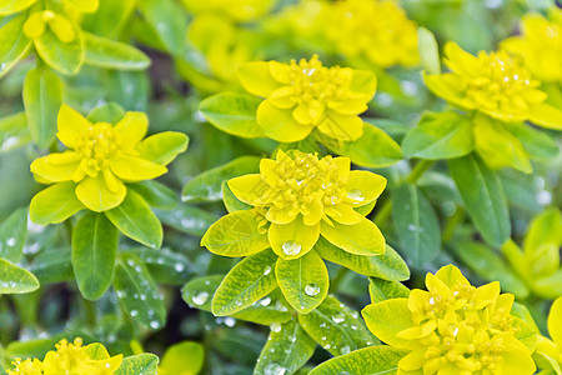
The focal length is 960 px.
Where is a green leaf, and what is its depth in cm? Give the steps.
Pixel: (251, 313)
Edge pixels: (182, 288), (291, 316)
Size in the image = √((291 - 182)² + (316 - 288)²) = 113 px
Real size ≈ 3.6 cm
Distance = focal length × real size / size in the image = 960 × 3.6 / 113 = 30.6 cm
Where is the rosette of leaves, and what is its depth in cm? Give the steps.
Pixel: (299, 230)
Edge pixels: (214, 253), (384, 188)
Size in the image = √((384 - 214)² + (253 - 188)²) = 182 px
Real size ≈ 5.4 cm
Distance = focal length × real size / size in the image = 960 × 5.4 / 182 = 28.5 cm
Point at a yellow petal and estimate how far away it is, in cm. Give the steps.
Pixel: (136, 169)
Edge pixels: (110, 165), (166, 171)
Size in the image = √((166 - 110)² + (171 - 165)²) = 56 px
Real size ≈ 1.8 cm
Distance = focal length × real size / size in the image = 960 × 1.8 / 56 = 30.9 cm
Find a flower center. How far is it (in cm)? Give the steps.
Pixel: (306, 181)
Edge pixels: (269, 184), (346, 180)
Size in the image = √((346 - 269)² + (184 - 180)²) = 77 px
Real size ≈ 2.3 cm
Distance = focal length × real size / size in the image = 960 × 2.3 / 77 = 28.7 cm
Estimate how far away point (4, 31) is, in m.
0.320
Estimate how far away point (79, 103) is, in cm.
41.2
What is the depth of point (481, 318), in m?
0.279
